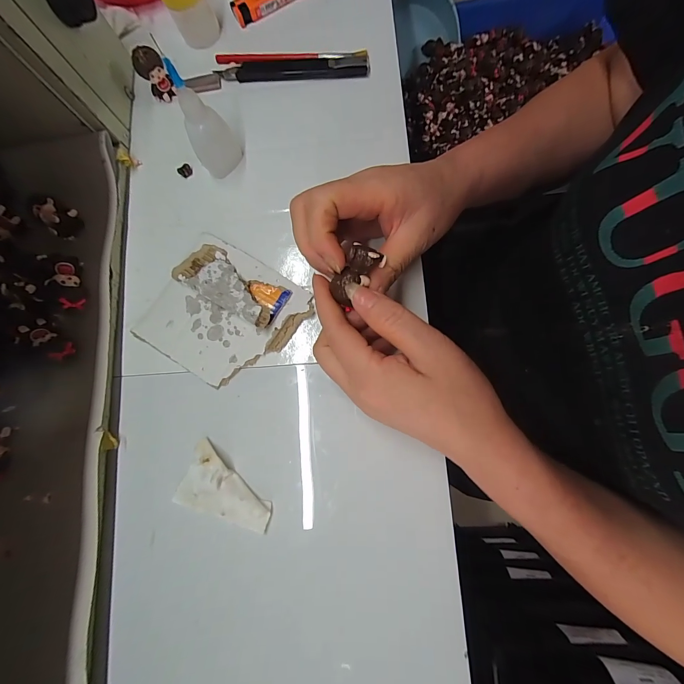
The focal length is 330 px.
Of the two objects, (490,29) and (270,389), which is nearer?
(270,389)

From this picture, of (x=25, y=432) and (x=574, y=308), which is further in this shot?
(x=25, y=432)

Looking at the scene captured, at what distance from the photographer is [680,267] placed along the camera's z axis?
16.1 centimetres

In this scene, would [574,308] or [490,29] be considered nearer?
[574,308]

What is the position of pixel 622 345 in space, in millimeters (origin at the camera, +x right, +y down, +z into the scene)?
(160, 2, 188)

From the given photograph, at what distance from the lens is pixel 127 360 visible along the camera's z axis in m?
0.270

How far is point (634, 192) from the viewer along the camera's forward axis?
0.564 ft

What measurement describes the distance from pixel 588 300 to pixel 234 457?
0.870 ft

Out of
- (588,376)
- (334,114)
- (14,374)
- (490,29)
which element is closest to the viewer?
(588,376)

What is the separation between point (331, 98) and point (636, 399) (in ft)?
1.083

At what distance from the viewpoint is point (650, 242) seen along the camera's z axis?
0.170 m

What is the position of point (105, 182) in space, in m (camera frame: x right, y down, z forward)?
(-0.203, -0.137, 0.282)

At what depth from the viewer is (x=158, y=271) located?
28.1 centimetres

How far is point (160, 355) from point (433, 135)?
65.5 centimetres

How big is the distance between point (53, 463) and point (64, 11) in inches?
13.37

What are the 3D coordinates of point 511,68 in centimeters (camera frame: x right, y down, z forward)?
(34.7, -55.9, 67.4)

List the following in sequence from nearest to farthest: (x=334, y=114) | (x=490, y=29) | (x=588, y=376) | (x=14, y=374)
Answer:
(x=588, y=376)
(x=14, y=374)
(x=334, y=114)
(x=490, y=29)

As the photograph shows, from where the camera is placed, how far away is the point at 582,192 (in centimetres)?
20.2

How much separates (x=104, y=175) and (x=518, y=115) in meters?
0.348

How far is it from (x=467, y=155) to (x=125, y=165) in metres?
0.289

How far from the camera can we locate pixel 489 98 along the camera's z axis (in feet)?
2.099

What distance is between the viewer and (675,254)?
0.162 metres

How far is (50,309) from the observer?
0.851 ft
